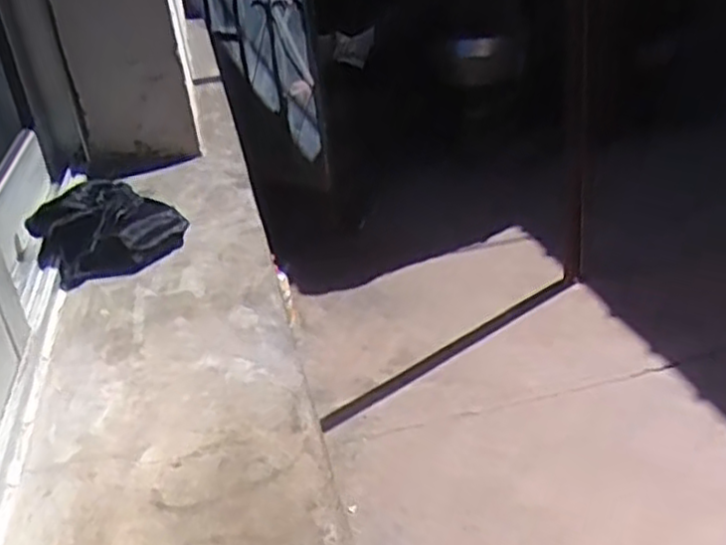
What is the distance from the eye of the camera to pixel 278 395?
55.6cm

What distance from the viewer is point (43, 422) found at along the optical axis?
1.747ft

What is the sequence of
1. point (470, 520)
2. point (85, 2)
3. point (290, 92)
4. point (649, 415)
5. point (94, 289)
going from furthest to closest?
point (290, 92), point (649, 415), point (470, 520), point (85, 2), point (94, 289)

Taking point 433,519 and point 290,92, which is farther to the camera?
point 290,92

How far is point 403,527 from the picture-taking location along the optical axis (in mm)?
1636

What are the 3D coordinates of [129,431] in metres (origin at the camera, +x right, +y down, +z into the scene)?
(-0.161, 0.109, 0.521)

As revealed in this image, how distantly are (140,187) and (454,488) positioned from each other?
1116mm

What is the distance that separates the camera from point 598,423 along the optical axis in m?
1.902

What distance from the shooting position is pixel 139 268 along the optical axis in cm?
74.4

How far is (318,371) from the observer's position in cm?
218.8

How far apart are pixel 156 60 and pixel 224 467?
0.625m

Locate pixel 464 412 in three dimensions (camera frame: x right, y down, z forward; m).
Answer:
(0.270, 0.370, 2.002)

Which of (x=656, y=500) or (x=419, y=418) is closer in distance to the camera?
(x=656, y=500)

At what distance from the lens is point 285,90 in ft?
9.453

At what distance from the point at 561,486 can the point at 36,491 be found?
146.7 centimetres

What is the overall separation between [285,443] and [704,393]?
168.3 cm

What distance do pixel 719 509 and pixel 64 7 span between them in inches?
61.46

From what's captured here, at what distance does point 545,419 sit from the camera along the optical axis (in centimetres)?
195.9

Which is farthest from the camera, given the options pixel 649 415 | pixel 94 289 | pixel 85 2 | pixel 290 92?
pixel 290 92

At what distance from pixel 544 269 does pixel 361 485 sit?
1.204 meters

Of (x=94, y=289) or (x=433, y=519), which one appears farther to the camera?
(x=433, y=519)

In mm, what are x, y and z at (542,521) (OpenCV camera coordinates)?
(390, 541, 1640)

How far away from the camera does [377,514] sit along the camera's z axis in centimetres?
166.1
